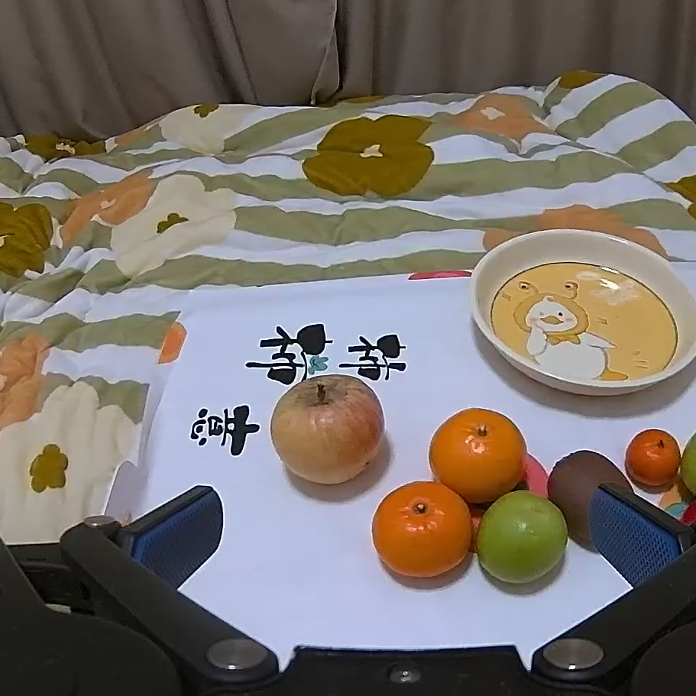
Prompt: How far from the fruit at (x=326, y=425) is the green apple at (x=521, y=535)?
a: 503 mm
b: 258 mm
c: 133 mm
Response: c

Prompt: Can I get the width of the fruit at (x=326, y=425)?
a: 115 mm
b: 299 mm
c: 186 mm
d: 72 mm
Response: d

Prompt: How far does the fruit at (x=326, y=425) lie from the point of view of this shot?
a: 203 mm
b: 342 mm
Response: b

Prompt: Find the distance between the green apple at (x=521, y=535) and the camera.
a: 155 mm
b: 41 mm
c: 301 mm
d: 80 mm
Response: c

